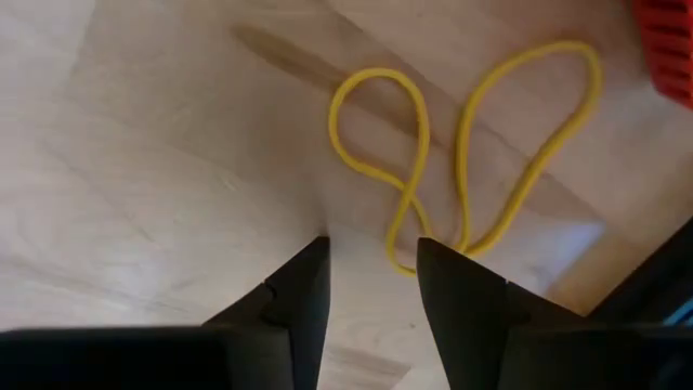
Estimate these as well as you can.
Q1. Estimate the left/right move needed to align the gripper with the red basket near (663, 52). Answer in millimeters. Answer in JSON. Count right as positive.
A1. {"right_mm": 75}

